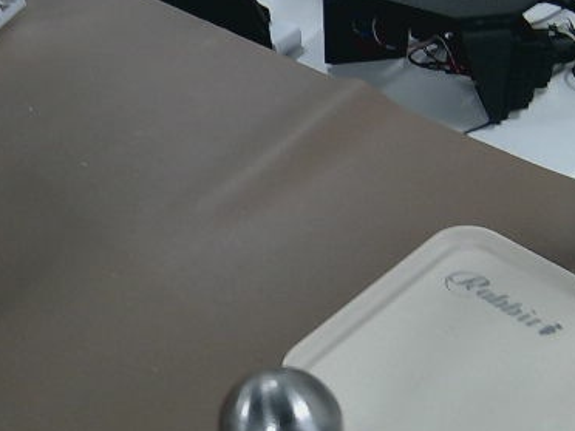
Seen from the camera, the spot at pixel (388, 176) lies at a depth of 67 centimetres.
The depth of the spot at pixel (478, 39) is 81 centimetres.
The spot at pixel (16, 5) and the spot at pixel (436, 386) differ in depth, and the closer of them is the spot at pixel (436, 386).
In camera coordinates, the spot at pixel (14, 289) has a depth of 62 centimetres.
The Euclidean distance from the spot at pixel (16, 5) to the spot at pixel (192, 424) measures 80 centimetres.
